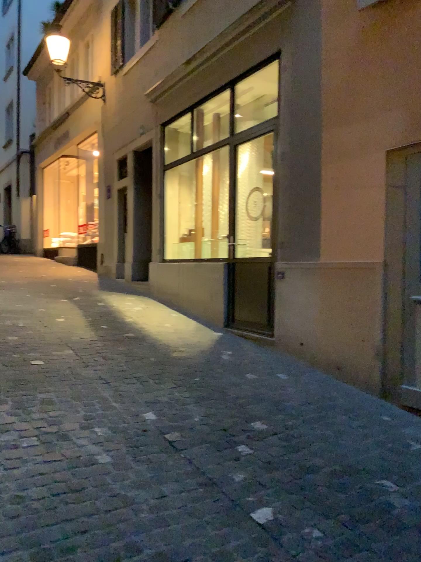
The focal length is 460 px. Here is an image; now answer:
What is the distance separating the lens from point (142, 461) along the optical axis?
263 centimetres

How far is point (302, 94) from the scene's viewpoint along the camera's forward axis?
458 cm

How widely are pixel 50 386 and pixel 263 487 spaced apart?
190 cm

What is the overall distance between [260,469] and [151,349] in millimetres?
2302

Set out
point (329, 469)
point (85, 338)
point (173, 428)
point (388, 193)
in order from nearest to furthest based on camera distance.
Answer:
point (329, 469) < point (173, 428) < point (388, 193) < point (85, 338)

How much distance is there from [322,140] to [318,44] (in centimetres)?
95

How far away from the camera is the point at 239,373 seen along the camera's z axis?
4.18m

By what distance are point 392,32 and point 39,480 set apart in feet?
12.9

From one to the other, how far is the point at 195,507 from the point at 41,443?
102cm

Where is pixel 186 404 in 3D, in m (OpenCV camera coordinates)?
(-0.17, 0.97, 3.48)

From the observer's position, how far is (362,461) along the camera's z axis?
2771mm

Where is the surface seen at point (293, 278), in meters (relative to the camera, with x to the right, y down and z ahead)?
(0.85, 0.04, 4.70)

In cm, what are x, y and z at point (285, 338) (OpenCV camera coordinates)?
(79, 66, 483)

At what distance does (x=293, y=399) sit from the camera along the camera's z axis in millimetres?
3637

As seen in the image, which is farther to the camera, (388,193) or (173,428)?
(388,193)

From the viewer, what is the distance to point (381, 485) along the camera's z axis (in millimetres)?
2535

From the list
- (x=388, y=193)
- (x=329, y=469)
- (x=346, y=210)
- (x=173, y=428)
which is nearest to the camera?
(x=329, y=469)

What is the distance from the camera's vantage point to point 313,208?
4449 mm

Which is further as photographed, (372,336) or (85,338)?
(85,338)

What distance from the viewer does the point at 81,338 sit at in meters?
4.95

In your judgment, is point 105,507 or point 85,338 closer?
point 105,507

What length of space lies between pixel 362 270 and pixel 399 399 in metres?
1.08

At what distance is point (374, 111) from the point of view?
149 inches
